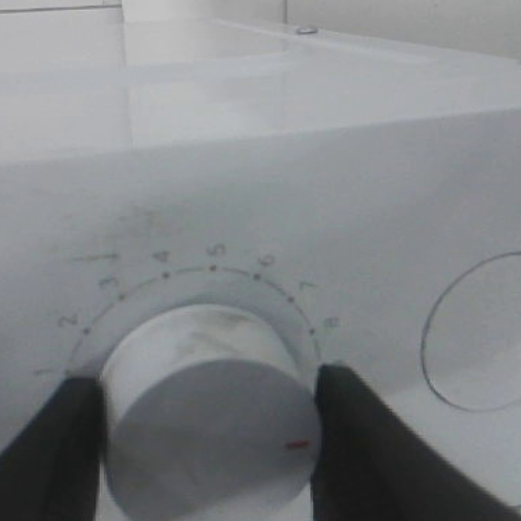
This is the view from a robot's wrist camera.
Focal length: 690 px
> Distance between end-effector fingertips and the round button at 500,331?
6.3 cm
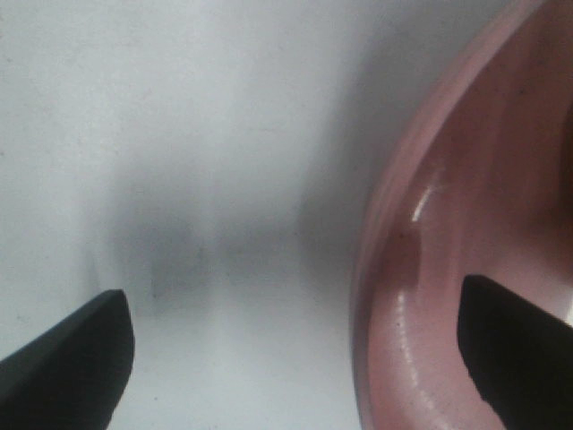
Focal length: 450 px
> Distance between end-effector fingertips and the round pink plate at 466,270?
5.5 cm
